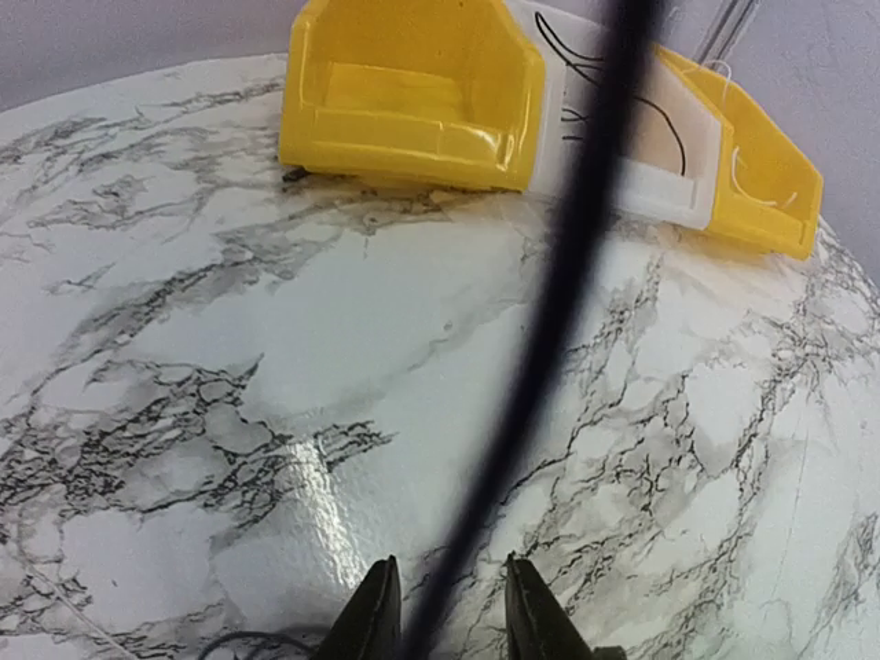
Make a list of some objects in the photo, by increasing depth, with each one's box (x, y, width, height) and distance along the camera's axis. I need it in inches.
- black cable: [197, 631, 118, 29]; 4.5 in
- black cable: [397, 0, 266, 660]; 10.2 in
- white plastic bin: [509, 0, 213, 230]; 10.3 in
- yellow plastic bin: [657, 48, 165, 210]; 11.5 in
- black cable: [535, 11, 151, 165]; 11.5 in
- yellow plastic bin: [279, 0, 265, 190]; 11.9 in

